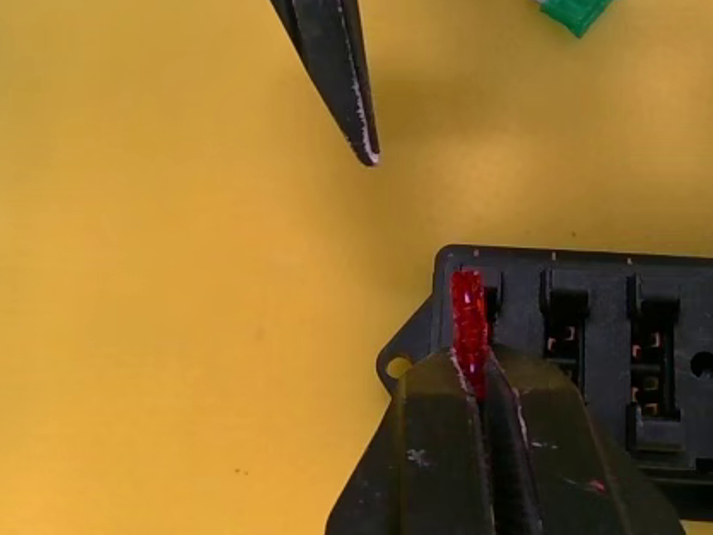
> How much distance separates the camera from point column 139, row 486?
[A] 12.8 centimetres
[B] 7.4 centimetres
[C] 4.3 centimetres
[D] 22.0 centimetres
A
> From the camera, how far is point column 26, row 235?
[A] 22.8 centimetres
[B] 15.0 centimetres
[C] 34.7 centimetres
B
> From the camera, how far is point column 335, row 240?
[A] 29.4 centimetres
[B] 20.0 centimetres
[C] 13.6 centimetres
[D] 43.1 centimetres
C
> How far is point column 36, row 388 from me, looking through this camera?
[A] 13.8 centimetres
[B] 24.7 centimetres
A
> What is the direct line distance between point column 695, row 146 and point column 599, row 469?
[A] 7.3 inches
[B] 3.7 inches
B
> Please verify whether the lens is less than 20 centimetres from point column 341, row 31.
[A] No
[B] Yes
B
